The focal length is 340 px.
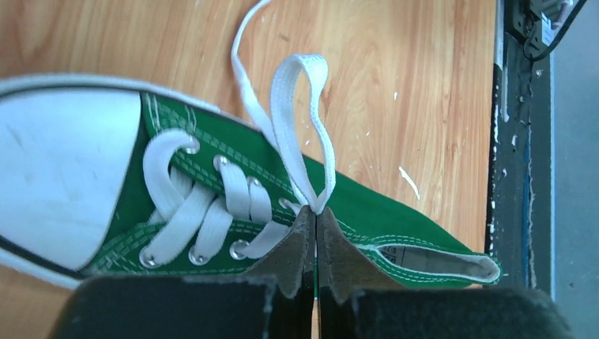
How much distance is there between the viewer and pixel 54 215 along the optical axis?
0.120m

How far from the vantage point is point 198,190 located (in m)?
0.140

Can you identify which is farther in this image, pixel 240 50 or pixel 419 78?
pixel 419 78

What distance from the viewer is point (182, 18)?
0.193 meters

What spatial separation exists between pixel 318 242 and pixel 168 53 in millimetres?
141

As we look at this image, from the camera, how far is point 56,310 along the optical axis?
151mm

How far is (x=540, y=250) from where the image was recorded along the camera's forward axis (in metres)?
0.364

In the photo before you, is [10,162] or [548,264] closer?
[10,162]

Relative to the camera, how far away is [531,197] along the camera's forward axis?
362mm

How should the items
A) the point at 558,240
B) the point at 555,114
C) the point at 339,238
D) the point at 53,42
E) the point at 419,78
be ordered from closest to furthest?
1. the point at 339,238
2. the point at 53,42
3. the point at 419,78
4. the point at 558,240
5. the point at 555,114

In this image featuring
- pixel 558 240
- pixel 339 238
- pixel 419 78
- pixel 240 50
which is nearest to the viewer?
pixel 339 238

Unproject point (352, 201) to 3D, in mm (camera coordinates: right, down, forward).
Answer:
(30, 18, 192)

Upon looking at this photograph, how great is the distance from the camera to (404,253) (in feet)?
0.635

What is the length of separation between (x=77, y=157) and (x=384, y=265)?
0.147 meters

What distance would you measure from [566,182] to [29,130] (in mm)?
524

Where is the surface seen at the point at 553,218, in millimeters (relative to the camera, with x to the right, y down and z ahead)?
(303, 59, 387)

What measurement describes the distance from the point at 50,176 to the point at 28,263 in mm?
32

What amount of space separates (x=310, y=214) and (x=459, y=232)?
0.719 feet

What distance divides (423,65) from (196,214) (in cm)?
24.6

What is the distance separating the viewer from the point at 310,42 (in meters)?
0.236

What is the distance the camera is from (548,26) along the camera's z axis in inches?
17.20

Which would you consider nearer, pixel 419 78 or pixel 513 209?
pixel 419 78

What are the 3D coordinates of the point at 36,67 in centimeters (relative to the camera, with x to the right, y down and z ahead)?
(-11.6, -4.5, 15.7)
